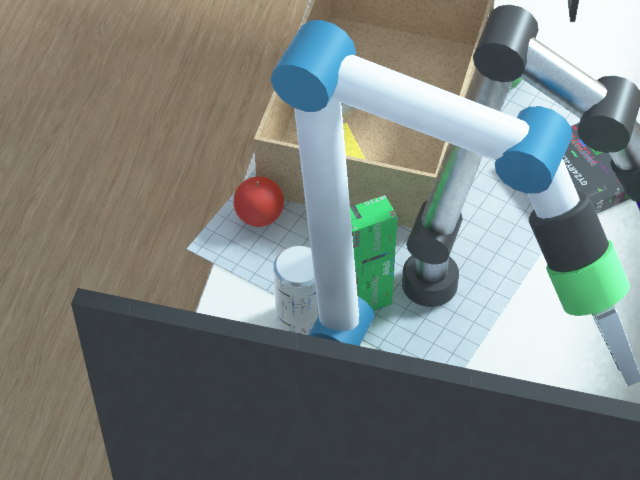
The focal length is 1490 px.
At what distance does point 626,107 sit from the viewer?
5.321 ft

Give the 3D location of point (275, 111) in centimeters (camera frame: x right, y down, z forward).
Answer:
(-6.3, -18.3, 211.3)

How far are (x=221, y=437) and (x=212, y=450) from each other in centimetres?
3.7

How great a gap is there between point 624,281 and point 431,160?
2.009 ft

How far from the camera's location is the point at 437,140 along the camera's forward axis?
219.7cm

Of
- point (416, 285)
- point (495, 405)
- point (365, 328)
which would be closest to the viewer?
point (495, 405)

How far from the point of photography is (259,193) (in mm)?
2058

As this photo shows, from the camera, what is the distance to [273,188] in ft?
6.787

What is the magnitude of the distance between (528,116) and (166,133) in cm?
190.7

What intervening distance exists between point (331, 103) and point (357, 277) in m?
0.464

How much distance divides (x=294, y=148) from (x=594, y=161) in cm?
44.2

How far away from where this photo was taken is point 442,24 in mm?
2300

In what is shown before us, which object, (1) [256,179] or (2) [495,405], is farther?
(1) [256,179]

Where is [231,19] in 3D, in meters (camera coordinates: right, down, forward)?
(-0.214, -0.534, 3.606)

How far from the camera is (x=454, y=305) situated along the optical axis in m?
2.020

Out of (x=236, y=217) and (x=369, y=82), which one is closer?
(x=369, y=82)

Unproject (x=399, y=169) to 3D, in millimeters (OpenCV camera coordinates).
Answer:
(107, -95, 2011)

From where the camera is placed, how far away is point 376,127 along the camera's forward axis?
7.261 ft

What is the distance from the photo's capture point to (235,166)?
3.322 m

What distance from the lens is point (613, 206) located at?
2123 millimetres

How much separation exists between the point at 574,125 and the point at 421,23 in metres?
0.302

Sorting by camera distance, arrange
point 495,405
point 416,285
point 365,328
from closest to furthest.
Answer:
1. point 495,405
2. point 365,328
3. point 416,285

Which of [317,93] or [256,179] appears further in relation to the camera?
[256,179]
